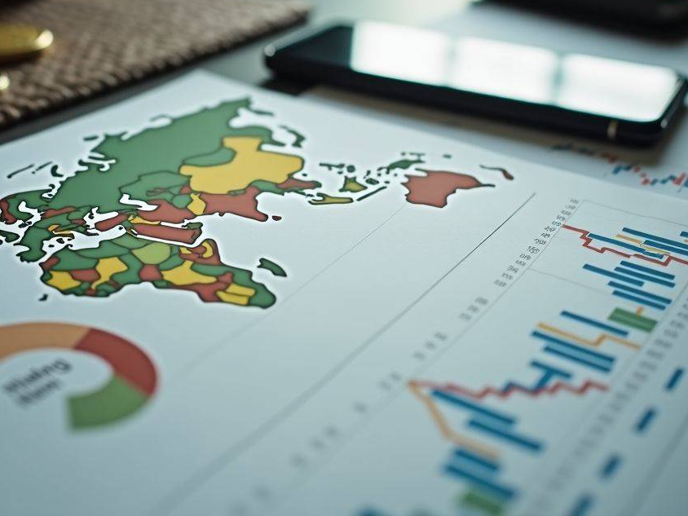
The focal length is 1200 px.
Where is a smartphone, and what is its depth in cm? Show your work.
Position in the image: (488, 77)
Edges: (271, 45), (679, 107)
Span in pixels = √((679 − 271)² + (107 − 45)²) = 413 px
Physical span ≈ 13.9 cm
Depth = focal length × physical span / span in pixels = 1200 × 13.9 / 413 = 40.4 cm
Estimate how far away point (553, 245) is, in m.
0.31
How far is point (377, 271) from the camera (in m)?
0.30
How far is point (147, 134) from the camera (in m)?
0.38
